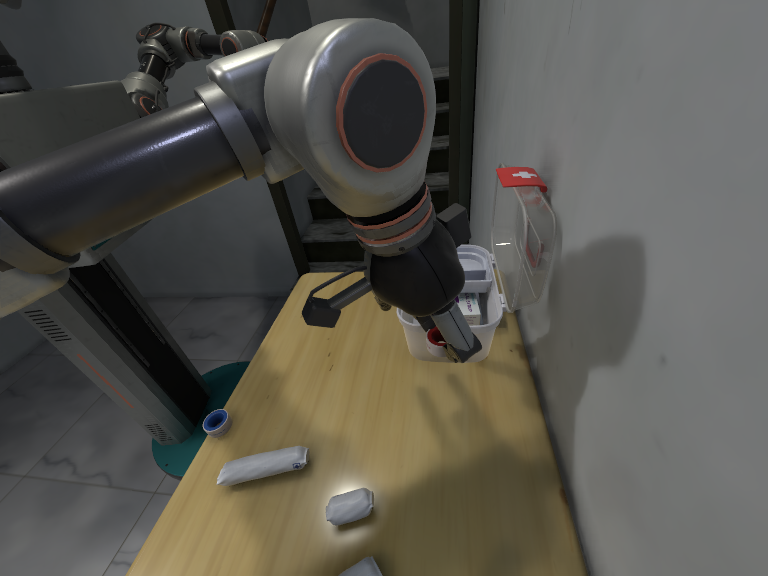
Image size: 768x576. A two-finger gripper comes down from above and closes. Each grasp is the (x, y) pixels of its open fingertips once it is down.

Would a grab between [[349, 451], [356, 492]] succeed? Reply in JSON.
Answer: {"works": false, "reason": "finger_hits_object"}

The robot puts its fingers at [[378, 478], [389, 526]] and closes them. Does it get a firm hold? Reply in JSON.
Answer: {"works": false, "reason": "slips"}

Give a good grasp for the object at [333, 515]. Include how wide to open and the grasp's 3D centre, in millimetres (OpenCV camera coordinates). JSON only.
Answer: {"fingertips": [[349, 487], [355, 536]], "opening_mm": 47, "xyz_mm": [-34, 236, 338]}

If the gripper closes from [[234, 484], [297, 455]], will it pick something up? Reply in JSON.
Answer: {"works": false, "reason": "too_narrow"}

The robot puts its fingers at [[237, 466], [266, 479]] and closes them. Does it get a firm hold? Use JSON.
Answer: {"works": false, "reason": "too_narrow"}

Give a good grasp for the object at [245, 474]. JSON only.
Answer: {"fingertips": [[261, 442], [272, 500]]}

